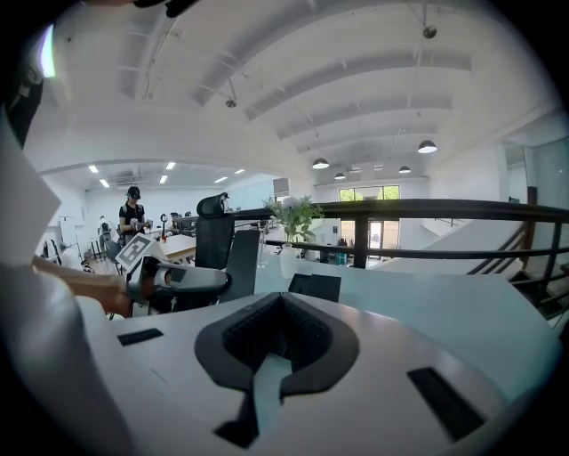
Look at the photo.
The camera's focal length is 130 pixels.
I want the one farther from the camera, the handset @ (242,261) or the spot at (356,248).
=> The spot at (356,248).
